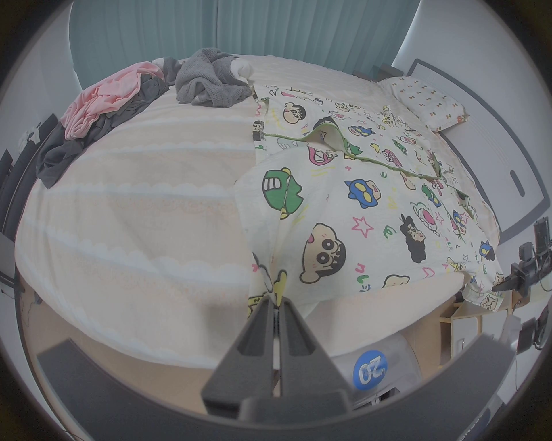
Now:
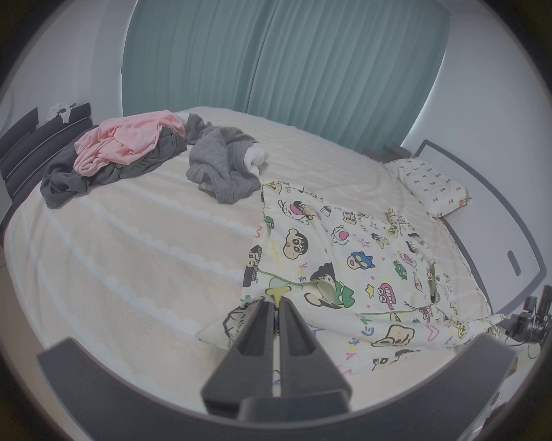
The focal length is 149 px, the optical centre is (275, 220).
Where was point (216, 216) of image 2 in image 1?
[216, 116]
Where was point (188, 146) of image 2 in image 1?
[169, 87]
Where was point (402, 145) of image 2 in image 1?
[393, 66]
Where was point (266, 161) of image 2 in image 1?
[252, 77]
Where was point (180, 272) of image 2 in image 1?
[191, 154]
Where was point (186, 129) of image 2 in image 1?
[163, 72]
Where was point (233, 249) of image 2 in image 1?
[239, 131]
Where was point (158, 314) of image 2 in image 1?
[174, 190]
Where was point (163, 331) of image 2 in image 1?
[181, 201]
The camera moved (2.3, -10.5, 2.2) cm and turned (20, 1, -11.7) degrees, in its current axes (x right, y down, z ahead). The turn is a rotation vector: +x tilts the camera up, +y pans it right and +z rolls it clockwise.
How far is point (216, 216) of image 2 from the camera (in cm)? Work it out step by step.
In image 1: (216, 116)
Lens distortion: too large to triangulate
Estimated depth ≈ 23.7 cm
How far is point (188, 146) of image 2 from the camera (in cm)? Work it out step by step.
In image 1: (169, 87)
Lens distortion: too large to triangulate
Estimated depth ≈ 39.4 cm
